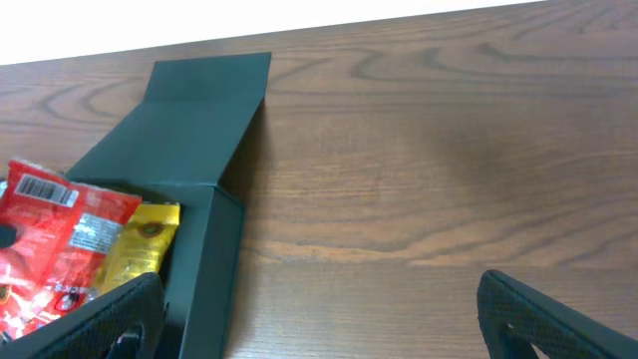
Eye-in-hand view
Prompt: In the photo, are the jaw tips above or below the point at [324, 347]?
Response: above

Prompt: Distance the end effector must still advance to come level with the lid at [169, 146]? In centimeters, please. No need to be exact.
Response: approximately 30 centimeters

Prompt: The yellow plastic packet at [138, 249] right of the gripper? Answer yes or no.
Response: no

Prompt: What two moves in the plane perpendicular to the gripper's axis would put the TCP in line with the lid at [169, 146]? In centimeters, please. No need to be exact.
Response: 18 centimeters left; 6 centimeters down

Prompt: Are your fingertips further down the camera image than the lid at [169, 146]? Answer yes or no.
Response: yes

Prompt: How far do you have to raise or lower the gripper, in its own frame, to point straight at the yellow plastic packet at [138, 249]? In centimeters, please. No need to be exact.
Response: 16 centimeters down

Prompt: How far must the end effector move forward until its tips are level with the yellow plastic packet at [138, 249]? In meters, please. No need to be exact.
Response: approximately 0.23 meters

